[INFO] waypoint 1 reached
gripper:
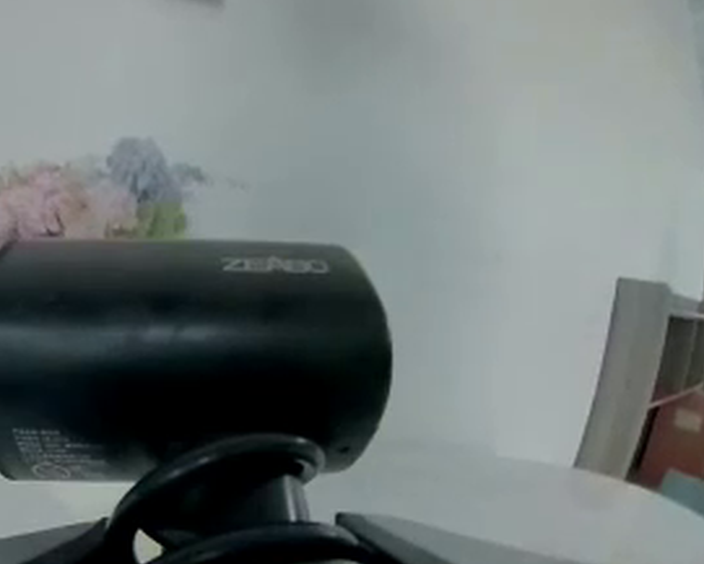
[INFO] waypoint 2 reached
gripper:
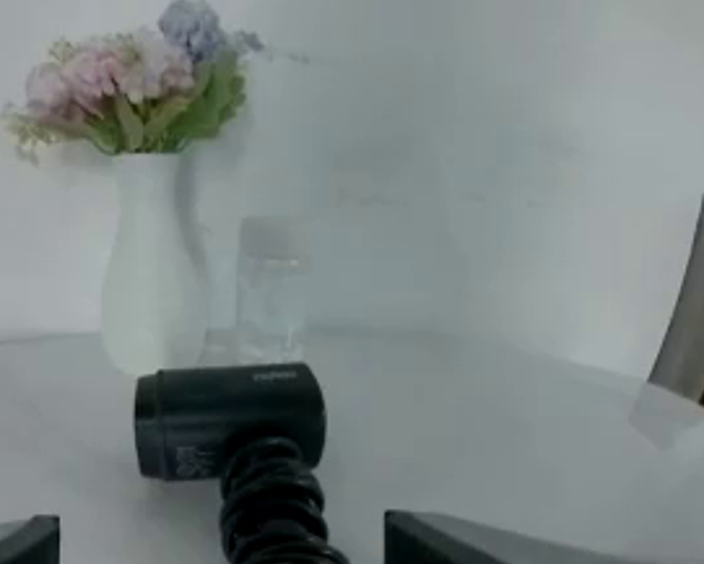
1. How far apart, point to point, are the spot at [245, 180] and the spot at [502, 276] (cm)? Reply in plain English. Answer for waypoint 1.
The real-world distance between the spot at [245, 180] and the spot at [502, 276] is approximately 45.2 centimetres.
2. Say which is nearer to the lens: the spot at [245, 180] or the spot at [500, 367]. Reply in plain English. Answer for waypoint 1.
The nearer to the camera, of the spot at [245, 180] and the spot at [500, 367], is the spot at [245, 180].
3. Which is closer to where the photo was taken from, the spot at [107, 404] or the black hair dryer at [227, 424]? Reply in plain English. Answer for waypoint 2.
Checking the spot at [107, 404] against the black hair dryer at [227, 424], the one with less depth is the black hair dryer at [227, 424].
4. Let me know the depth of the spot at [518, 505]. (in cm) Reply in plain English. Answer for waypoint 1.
Along the camera's viewing axis, the spot at [518, 505] is 42.2 centimetres out.
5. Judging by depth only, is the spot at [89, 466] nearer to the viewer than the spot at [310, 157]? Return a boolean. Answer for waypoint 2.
true
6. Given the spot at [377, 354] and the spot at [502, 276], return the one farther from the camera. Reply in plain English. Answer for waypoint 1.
Out of the spot at [377, 354] and the spot at [502, 276], the one further from the camera is the spot at [502, 276].
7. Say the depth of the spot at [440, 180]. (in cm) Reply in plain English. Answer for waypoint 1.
The z-distance from the camera to the spot at [440, 180] is 57.8 centimetres.
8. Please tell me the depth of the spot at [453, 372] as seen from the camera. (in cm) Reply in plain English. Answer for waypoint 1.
Measured from the camera, the spot at [453, 372] is 62.4 centimetres away.
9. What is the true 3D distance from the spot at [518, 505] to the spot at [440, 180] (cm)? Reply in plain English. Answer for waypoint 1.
The segment joining the spot at [518, 505] and the spot at [440, 180] has a length of 43.4 centimetres.
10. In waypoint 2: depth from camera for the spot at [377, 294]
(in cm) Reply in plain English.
The range from the camera to the spot at [377, 294] is 51.7 centimetres.
